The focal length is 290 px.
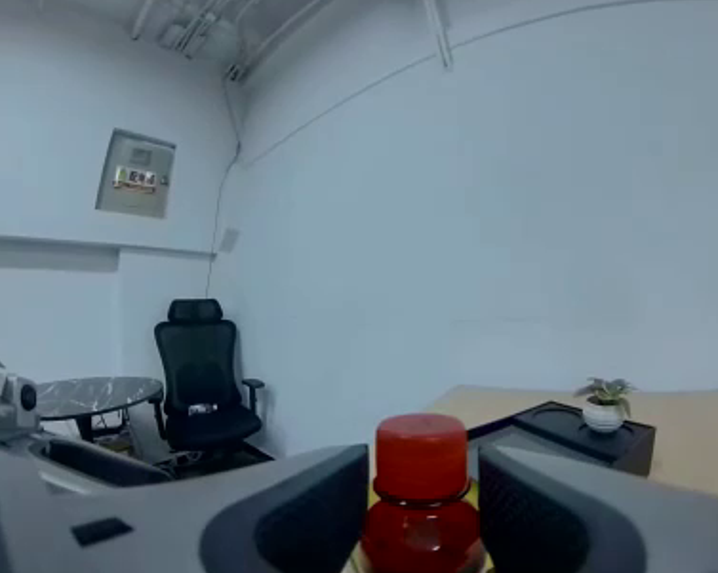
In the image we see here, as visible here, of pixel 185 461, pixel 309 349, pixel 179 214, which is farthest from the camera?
pixel 179 214

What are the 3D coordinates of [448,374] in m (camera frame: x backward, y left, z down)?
(-0.983, -0.321, 0.323)

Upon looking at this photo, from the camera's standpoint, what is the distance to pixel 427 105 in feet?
3.60

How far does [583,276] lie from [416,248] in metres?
0.61

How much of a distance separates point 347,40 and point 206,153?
1.34 metres

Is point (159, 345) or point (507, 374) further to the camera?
point (159, 345)

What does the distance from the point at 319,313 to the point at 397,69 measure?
126.9 centimetres

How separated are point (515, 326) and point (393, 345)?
50.2 cm

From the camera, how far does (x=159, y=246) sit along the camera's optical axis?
1877 mm

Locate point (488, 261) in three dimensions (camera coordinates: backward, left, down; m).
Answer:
(-0.902, -0.434, -0.089)

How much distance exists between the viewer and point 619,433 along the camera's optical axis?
10.51 inches

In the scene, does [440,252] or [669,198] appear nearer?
[669,198]

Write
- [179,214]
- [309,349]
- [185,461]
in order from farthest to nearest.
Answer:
[179,214] > [185,461] > [309,349]

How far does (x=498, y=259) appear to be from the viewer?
88.0 centimetres

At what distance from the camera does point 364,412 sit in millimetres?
1251

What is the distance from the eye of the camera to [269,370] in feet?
5.87

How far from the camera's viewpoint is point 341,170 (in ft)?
4.62

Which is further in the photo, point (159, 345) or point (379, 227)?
point (159, 345)

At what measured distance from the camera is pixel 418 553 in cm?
7.4

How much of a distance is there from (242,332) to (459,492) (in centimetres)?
216.0

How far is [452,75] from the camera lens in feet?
3.35

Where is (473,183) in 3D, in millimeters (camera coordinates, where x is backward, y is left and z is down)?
(-951, -400, -379)

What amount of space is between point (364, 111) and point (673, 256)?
142.5 centimetres
